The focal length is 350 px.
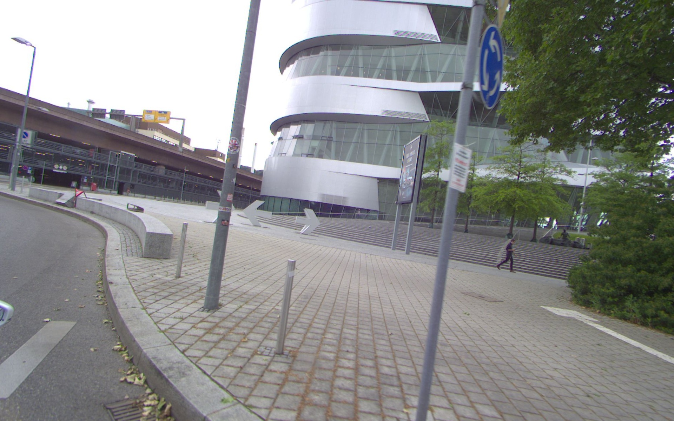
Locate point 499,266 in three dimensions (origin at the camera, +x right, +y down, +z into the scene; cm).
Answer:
(893, 247, 1921)

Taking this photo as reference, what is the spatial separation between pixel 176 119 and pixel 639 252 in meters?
86.4

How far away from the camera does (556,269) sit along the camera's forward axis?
70.9 feet

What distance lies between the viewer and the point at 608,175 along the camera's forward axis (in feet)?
103

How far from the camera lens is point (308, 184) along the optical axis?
211 feet

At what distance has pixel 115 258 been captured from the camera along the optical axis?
266 inches

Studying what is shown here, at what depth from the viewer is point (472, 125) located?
2.30m

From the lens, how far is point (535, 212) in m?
34.0

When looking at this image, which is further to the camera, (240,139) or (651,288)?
(651,288)

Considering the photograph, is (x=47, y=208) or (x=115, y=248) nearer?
(x=115, y=248)

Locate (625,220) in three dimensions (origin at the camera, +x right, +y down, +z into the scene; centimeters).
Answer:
(770, 1, 929)

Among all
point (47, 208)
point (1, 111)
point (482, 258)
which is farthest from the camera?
point (1, 111)

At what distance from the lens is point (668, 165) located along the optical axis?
30252 millimetres

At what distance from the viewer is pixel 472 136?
2.40 metres

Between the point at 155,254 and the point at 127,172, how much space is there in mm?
72649

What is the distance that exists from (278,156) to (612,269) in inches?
2540

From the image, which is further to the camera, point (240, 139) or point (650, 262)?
point (650, 262)

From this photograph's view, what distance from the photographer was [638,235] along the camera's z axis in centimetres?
892

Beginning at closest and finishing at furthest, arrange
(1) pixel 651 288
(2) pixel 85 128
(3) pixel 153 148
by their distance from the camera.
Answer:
1. (1) pixel 651 288
2. (2) pixel 85 128
3. (3) pixel 153 148

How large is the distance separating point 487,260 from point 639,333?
16186 millimetres

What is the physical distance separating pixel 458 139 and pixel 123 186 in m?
77.3

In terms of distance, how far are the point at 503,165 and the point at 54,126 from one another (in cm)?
6776

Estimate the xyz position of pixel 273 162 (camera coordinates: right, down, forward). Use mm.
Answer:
(-13108, -11165, 70030)
